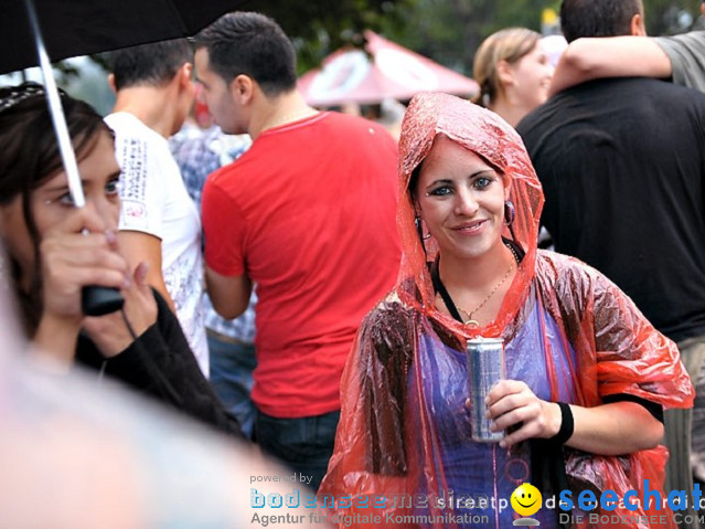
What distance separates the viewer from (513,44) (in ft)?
16.2

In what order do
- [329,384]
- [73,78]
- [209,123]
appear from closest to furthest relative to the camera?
1. [329,384]
2. [209,123]
3. [73,78]

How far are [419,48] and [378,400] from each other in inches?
1447

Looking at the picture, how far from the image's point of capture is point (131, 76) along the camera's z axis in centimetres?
383

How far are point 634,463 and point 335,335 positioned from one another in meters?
1.45

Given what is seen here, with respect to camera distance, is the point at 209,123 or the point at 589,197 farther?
the point at 209,123

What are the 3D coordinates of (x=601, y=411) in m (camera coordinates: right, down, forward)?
(0.59, 0.35, 2.42)

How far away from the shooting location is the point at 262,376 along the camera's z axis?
12.9ft

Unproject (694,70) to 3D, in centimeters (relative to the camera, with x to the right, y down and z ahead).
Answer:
(123, -70, 363)

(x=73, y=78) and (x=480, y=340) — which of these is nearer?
(x=480, y=340)

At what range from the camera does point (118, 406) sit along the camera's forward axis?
3.38 feet

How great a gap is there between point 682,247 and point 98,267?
2267mm

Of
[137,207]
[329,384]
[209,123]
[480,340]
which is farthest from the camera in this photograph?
[209,123]

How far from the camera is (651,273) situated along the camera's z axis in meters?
3.42

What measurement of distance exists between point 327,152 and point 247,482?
275 cm

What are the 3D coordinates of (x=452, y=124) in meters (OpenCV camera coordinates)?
(0.25, -0.35, 2.55)

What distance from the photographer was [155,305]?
2311mm

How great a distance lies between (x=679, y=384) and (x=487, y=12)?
37.4 m

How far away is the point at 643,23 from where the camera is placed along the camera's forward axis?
387cm

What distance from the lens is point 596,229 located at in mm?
3449

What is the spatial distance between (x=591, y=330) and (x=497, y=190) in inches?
16.7

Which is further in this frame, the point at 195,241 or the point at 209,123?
the point at 209,123

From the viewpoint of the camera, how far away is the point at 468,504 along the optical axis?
2.43 meters
